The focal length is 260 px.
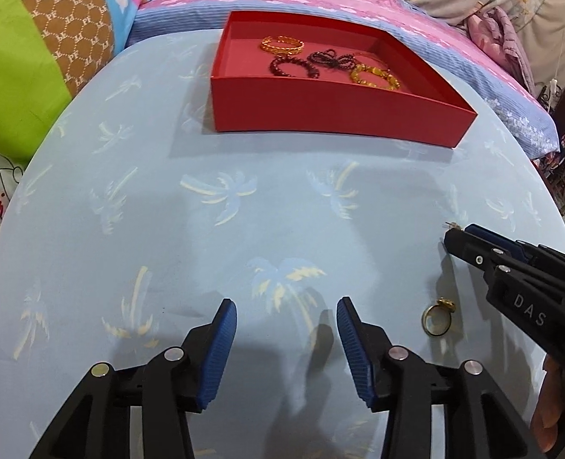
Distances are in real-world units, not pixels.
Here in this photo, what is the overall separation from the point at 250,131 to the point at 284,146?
31mm

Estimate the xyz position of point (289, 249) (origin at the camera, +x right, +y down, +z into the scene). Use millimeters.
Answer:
(4, 12, 151)

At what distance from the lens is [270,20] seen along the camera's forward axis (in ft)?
0.94

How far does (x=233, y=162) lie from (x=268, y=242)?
0.07m

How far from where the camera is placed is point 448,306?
0.14 m

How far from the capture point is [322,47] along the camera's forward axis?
31.9 cm

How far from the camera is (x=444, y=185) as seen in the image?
19.7 centimetres

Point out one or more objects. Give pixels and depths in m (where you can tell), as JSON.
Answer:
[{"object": "gold ring", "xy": [437, 320]}, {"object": "light blue palm-print cloth", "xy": [221, 235], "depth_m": 0.150}, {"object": "red box", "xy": [327, 107], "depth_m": 0.182}]

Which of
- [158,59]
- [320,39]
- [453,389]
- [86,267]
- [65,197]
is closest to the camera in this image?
[453,389]

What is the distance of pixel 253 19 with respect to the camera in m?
0.28

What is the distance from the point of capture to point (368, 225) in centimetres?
16.6

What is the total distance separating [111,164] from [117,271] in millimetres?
92

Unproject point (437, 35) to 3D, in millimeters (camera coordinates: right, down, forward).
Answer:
(453, -578, 511)

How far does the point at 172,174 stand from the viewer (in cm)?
16.9

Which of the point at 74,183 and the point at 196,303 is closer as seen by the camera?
the point at 196,303

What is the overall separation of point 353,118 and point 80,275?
22.6 cm

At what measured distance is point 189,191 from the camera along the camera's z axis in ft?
0.54

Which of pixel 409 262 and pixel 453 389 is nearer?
pixel 453 389
